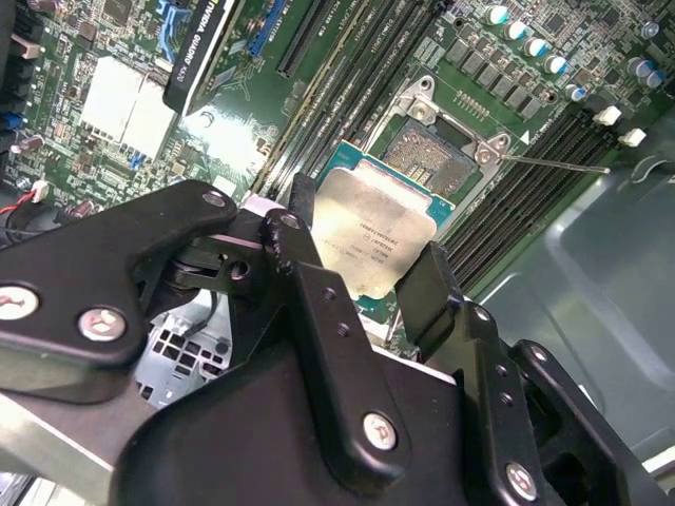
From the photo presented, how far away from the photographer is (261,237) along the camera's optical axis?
0.359 feet

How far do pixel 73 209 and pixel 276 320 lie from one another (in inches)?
9.68

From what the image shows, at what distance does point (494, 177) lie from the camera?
25.4cm

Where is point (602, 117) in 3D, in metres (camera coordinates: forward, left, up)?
(0.217, -0.140, 0.070)

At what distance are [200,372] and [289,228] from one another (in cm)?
25.5

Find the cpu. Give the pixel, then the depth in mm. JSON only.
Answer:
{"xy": [371, 248], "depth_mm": 146}

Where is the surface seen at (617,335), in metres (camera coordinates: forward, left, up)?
(0.195, -0.133, -0.040)

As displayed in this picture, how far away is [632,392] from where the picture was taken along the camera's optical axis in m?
0.175

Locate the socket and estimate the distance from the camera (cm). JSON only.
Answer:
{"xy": [432, 153], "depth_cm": 24.5}

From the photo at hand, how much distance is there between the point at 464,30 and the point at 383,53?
4.3 centimetres

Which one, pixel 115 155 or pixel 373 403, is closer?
pixel 373 403

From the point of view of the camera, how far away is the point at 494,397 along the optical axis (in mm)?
83

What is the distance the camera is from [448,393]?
88 mm

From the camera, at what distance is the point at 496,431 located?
0.074 m

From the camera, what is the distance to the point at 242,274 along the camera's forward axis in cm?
10.6

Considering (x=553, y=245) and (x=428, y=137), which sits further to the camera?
(x=553, y=245)

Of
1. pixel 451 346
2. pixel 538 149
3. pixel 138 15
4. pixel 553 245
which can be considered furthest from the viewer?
pixel 553 245

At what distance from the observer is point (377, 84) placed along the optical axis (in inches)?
8.97

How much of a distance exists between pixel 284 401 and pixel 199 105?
0.161 metres
